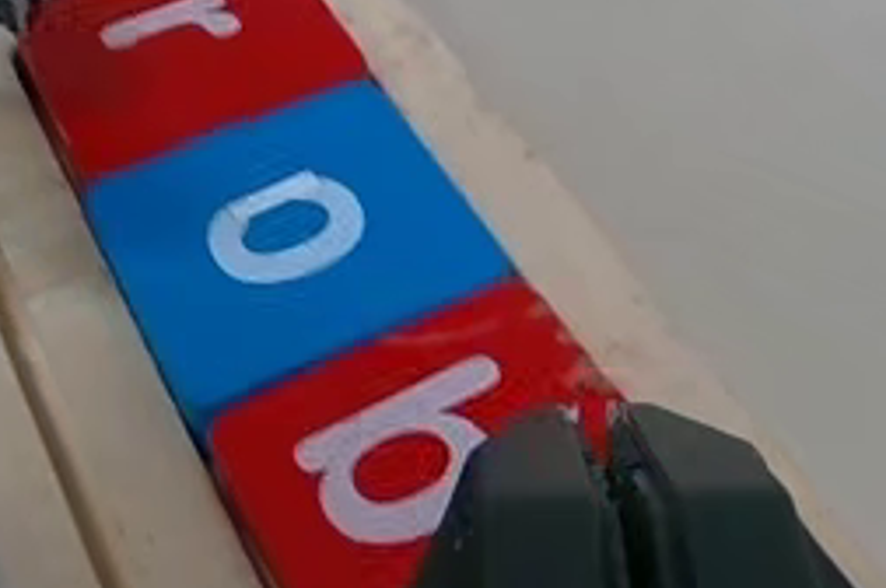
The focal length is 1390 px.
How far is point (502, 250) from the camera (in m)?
0.119
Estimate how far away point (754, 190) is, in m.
0.139
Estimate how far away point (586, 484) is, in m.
0.082
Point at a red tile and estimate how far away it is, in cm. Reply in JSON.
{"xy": [180, 47], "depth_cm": 14.3}
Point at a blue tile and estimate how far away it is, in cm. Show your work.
Location: (299, 232)
Edge pixels: (136, 312), (436, 161)
Size in the image = √((436 − 136)² + (312 − 161)²) = 336 px
True size ≈ 3.1 cm
Distance = focal length × true size / size in the image = 1390 × 3.1 / 336 = 12.8 cm
